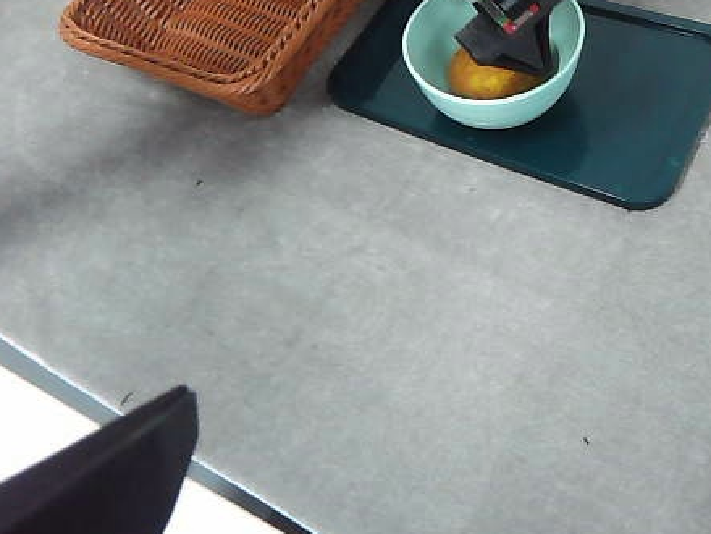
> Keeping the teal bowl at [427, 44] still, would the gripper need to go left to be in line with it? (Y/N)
Y
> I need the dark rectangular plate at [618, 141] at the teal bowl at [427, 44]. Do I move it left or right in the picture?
left
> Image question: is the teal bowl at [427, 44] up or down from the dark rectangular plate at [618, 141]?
up
